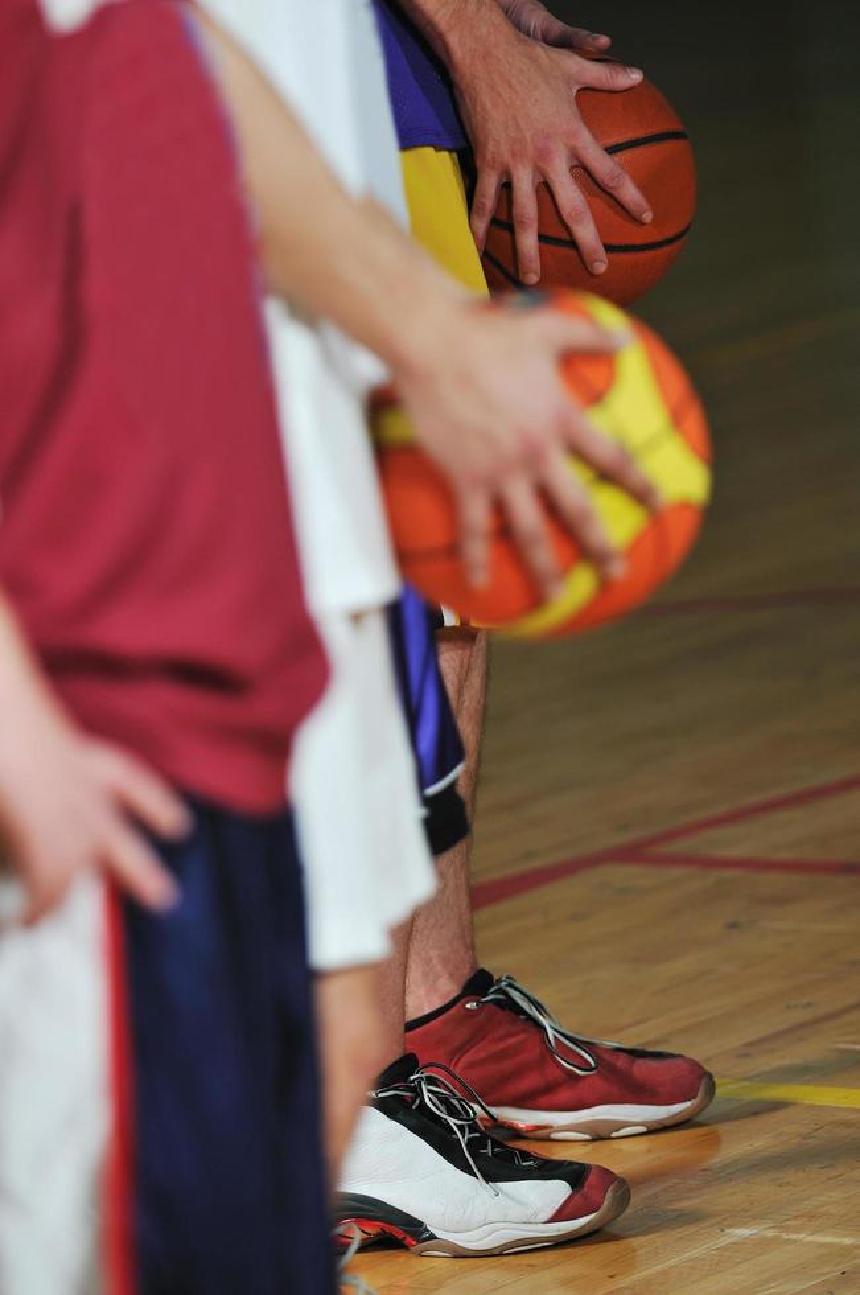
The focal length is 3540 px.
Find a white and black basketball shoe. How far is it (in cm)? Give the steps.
Position in the image: (459, 1176)
Edge pixels: (353, 1142), (609, 1221)
Span in the image = √((609 - 353)² + (1221 - 1142)²) = 268 px
Real span ≈ 24.4 cm
Distance = focal length × real span / span in the image = 3540 × 24.4 / 268 = 322.3 cm
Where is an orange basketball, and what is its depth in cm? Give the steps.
Position in the image: (645, 538)
Edge pixels: (415, 586), (700, 406)
Span in the image = √((700 - 415)² + (586 - 406)²) = 337 px
Real span ≈ 22.9 cm
Distance = focal length × real span / span in the image = 3540 × 22.9 / 337 = 240.6 cm
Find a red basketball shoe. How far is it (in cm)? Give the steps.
Position in the image: (555, 1067)
Edge pixels: (412, 1022), (695, 1114)
Span in the image = √((695 - 412)² + (1114 - 1022)²) = 298 px
Real span ≈ 29.1 cm
Distance = focal length × real span / span in the image = 3540 × 29.1 / 298 = 345.7 cm
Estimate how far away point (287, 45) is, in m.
2.430
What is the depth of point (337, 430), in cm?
236.3
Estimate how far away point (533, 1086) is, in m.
3.454
